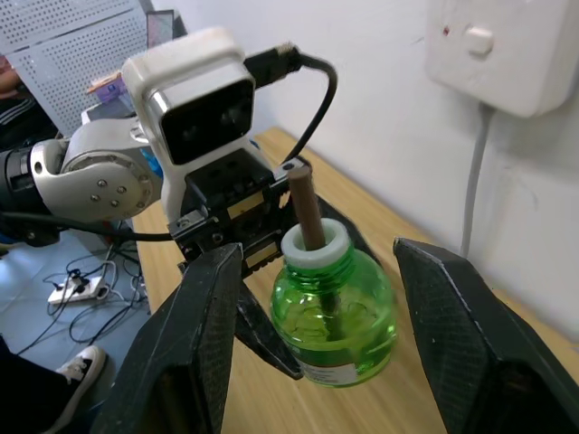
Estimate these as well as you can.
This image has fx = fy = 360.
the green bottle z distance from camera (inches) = 4
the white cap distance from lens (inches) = 4
